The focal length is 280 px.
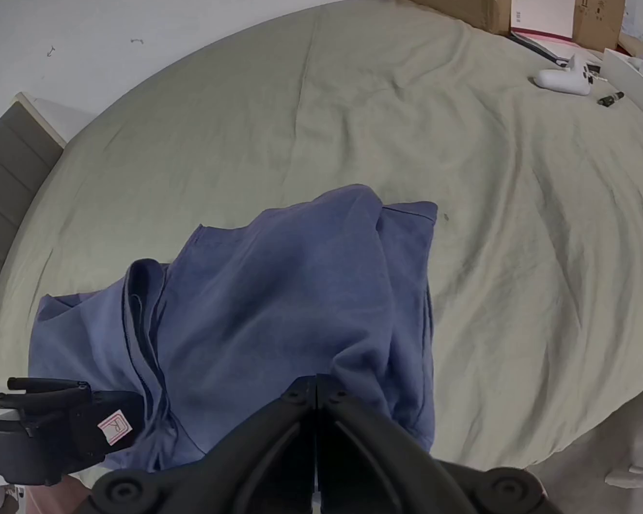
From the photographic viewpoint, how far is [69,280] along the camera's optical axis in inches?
10.76

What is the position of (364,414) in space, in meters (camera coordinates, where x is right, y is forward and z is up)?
(0.013, 0.073, -0.047)

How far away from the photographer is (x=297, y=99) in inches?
12.52

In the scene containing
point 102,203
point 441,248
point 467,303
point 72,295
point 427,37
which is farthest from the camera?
point 427,37

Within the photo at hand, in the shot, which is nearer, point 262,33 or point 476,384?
point 476,384

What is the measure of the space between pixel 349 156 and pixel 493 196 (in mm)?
130

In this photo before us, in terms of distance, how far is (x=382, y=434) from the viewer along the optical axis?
64 mm

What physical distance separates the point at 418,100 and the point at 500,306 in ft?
0.781

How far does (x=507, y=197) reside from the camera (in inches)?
7.27

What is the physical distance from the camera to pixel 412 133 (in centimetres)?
24.0

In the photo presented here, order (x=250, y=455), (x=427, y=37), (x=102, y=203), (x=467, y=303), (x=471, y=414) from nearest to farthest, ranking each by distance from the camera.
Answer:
(x=250, y=455) → (x=471, y=414) → (x=467, y=303) → (x=102, y=203) → (x=427, y=37)

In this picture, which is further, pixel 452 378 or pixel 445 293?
pixel 445 293

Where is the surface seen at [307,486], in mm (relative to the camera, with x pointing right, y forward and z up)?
(-4, 75, -81)

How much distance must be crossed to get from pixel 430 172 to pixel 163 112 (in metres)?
0.523

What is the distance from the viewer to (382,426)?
0.220ft

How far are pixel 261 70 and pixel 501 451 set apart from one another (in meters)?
0.575

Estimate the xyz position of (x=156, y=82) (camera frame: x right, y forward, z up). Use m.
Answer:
(-0.512, 0.652, 0.558)

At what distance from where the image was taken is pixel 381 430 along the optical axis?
65mm

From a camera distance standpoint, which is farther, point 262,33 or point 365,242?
point 262,33

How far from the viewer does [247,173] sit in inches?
10.37

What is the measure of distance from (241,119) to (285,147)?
0.114 metres

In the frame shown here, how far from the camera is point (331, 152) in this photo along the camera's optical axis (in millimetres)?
249

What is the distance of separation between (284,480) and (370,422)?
1.21 inches
